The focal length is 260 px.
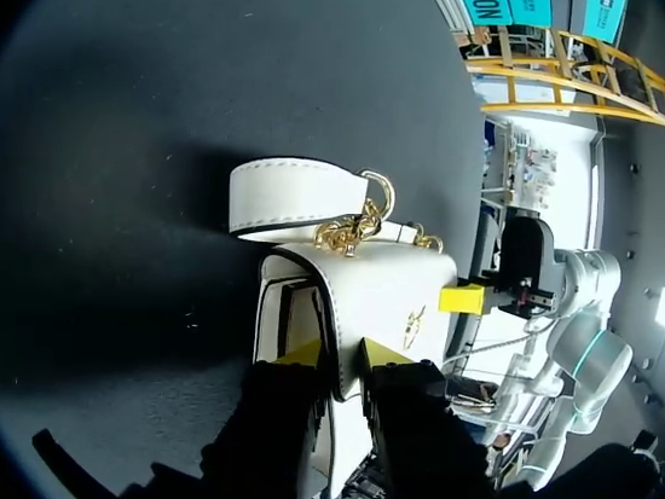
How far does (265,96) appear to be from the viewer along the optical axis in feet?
0.312

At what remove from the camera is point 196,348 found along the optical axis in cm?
9.1

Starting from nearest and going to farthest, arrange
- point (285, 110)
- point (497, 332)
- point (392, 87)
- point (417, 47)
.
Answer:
point (285, 110), point (392, 87), point (417, 47), point (497, 332)

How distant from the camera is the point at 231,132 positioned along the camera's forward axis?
0.088 metres

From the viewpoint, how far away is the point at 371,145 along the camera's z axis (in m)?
0.163

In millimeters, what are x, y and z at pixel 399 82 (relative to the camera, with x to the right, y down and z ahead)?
(56, -143, 180)

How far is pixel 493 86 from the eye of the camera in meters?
2.383

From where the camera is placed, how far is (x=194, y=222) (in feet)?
0.278

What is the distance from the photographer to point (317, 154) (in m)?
0.127

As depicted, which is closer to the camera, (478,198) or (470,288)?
(470,288)

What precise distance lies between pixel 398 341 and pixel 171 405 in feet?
0.442

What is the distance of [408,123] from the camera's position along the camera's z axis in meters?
0.201

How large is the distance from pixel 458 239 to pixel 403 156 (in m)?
0.288

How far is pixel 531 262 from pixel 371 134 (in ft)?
0.754

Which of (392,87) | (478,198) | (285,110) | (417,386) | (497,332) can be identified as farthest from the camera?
(497,332)

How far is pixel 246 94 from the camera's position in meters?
0.088

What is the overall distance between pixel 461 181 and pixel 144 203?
436 millimetres

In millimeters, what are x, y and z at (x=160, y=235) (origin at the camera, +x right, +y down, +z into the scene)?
(-60, -5, 75)

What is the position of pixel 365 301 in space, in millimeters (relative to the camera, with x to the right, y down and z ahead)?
(15, 24, 117)

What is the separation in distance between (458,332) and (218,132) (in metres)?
1.174

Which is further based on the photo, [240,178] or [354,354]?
[354,354]

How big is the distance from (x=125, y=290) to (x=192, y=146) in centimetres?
5.6
